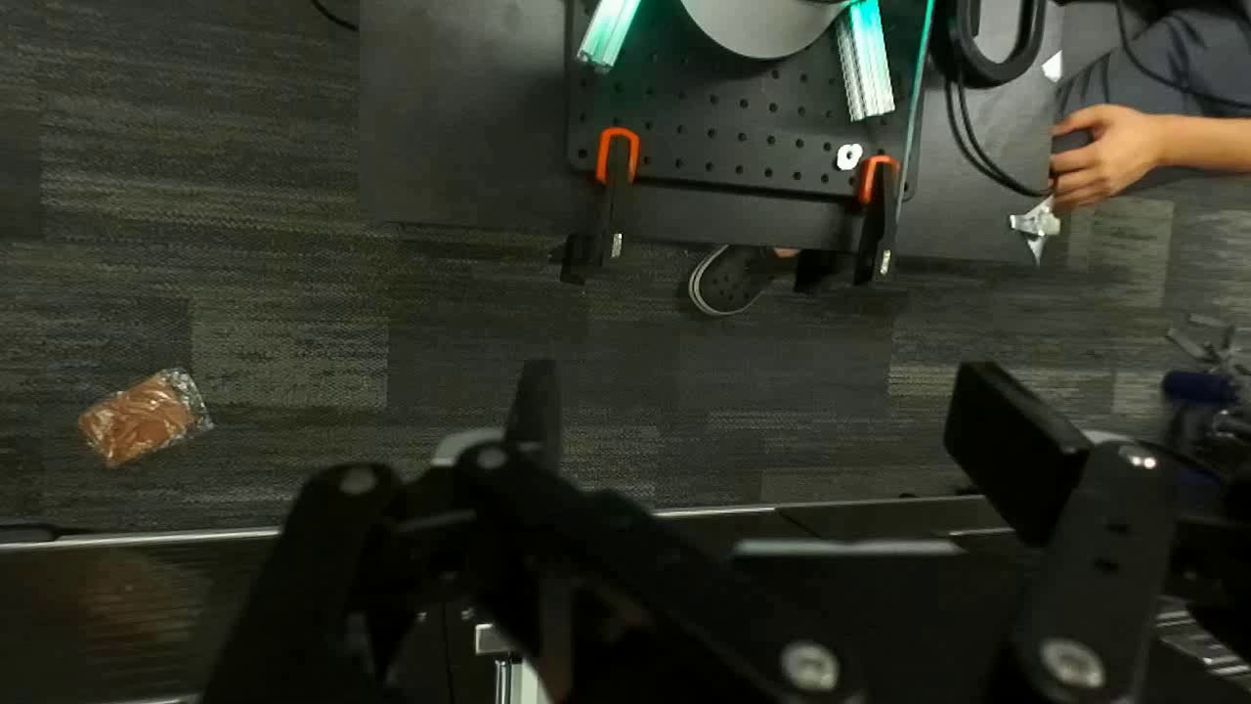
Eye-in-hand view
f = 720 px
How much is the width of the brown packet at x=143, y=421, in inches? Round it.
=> Approximately 5 inches.
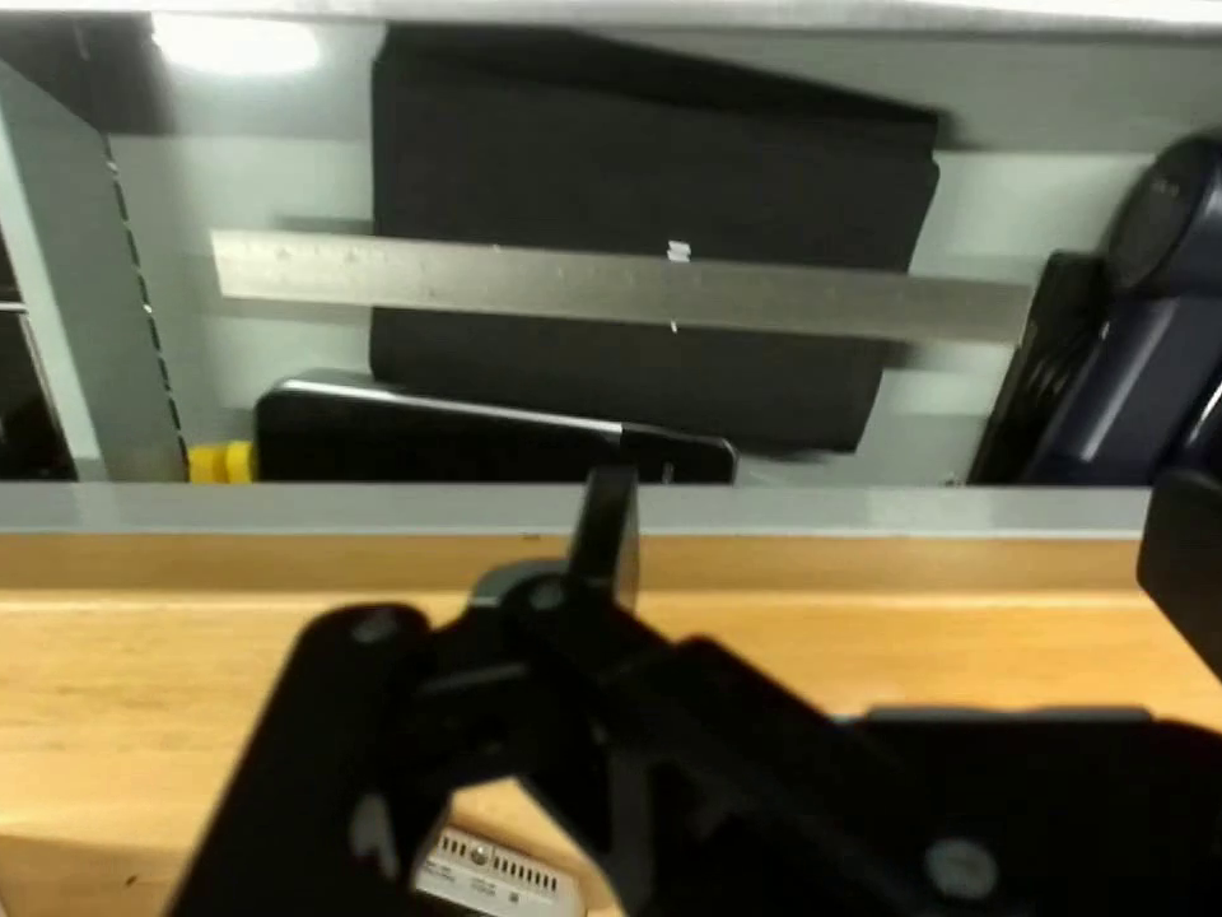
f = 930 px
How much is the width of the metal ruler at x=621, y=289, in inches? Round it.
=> Approximately 1 inch.
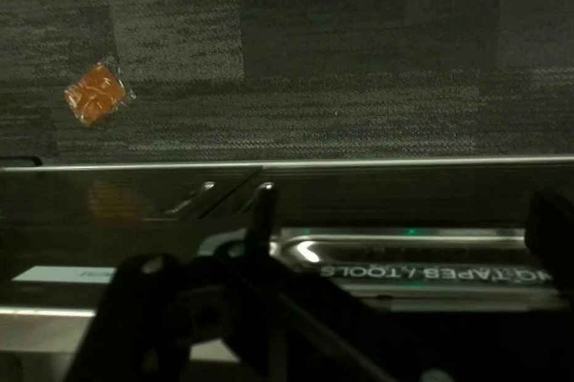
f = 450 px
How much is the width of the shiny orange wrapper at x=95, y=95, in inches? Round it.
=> Approximately 5 inches.
